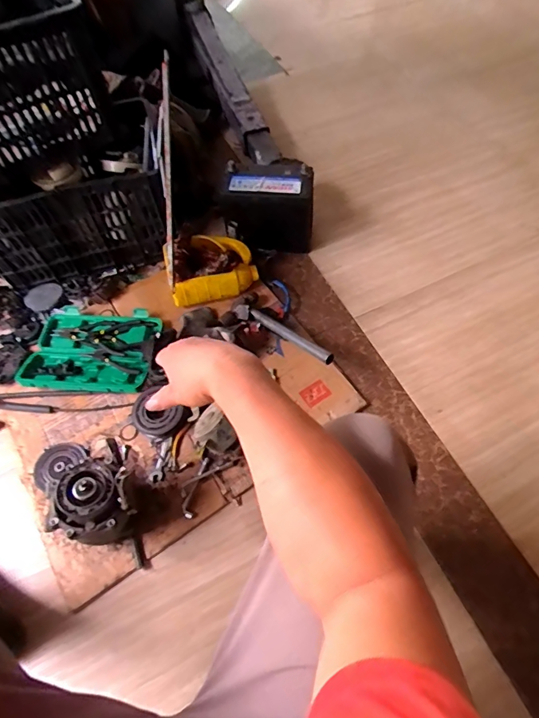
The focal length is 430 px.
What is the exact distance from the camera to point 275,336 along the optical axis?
3.514ft

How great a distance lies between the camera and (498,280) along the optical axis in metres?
1.134

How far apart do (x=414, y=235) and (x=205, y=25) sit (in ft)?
4.306

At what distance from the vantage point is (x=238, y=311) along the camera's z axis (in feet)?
3.547

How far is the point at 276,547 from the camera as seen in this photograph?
35.3 centimetres

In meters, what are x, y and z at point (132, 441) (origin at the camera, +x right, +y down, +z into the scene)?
(-0.296, 0.177, 0.965)

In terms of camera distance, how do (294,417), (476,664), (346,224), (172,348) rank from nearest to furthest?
(294,417) → (172,348) → (476,664) → (346,224)

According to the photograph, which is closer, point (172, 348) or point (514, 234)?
point (172, 348)

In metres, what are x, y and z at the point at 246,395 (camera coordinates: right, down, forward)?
(-0.020, 0.032, 0.392)

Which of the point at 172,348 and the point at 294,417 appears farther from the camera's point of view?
the point at 172,348

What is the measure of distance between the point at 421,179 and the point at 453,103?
0.654 meters

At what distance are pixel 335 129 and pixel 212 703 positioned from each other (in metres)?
1.693

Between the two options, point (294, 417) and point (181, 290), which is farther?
point (181, 290)

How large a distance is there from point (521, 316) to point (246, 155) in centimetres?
99.9

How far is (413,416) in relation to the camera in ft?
3.167

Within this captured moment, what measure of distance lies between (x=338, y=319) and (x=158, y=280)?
1.635 ft

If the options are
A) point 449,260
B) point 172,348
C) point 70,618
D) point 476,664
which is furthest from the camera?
point 449,260

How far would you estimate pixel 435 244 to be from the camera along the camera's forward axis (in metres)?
1.224

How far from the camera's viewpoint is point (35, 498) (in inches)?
36.43

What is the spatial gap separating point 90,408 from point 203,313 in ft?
1.113

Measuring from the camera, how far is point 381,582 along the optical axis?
31.4 cm

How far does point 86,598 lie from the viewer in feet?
2.738

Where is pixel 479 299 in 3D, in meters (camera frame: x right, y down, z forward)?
(0.554, -0.158, 1.101)
